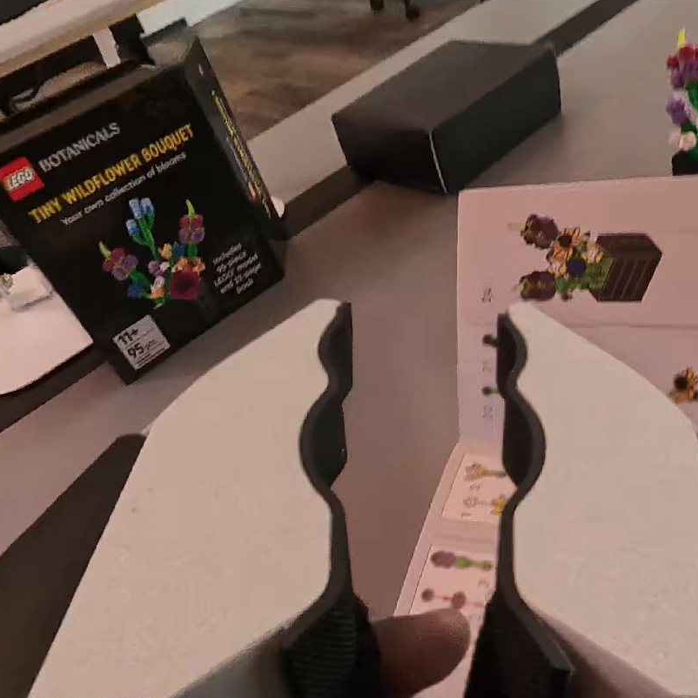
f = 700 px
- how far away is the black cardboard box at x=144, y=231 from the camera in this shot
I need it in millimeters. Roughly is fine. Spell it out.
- three hundred eighty-two millimetres
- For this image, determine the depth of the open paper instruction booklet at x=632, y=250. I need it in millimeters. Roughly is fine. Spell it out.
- two hundred forty-three millimetres
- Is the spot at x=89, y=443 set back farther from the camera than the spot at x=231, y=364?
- yes
